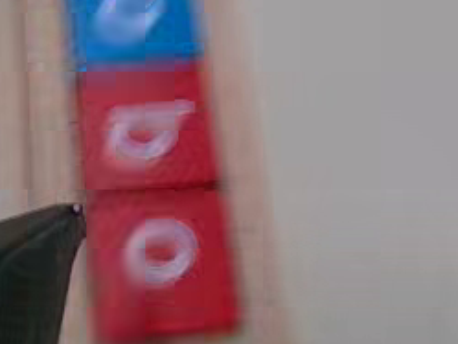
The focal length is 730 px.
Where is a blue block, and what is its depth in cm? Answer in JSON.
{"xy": [129, 4], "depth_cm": 17.7}
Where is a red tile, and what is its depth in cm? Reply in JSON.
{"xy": [159, 247], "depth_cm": 15.8}
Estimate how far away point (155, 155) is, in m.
0.163
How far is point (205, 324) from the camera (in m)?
0.154
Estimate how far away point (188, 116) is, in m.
0.168
